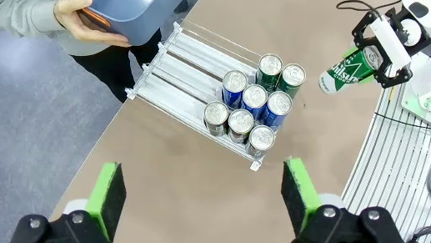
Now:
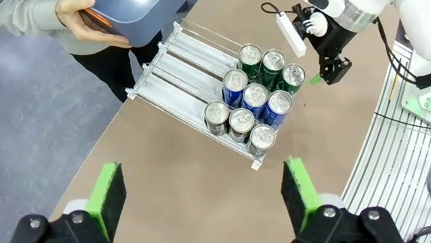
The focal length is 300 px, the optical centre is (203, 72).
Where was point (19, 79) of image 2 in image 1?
[19, 80]
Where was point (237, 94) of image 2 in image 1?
[236, 95]
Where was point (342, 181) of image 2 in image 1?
[342, 181]
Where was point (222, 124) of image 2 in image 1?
[221, 125]
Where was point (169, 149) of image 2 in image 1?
[169, 150]
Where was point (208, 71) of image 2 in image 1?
[208, 71]
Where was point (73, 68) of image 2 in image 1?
[73, 68]
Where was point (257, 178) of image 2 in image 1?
[256, 179]
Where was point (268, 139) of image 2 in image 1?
[268, 140]
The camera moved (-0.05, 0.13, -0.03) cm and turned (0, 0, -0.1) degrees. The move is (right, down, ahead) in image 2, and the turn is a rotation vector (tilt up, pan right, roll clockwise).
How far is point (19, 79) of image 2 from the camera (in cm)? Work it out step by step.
In image 1: (19, 80)
Lens distortion: too large to triangulate
Depth by eye ~ 182.4 cm
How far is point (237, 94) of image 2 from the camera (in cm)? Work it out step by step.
In image 1: (236, 95)
Lens distortion: small
Without the rotation = (236, 95) rotated by (0, 0, 0.1) degrees = (236, 95)
Parallax in x = 236 - 237 = -1 px, too small to triangulate
Depth by eye ~ 62.6 cm
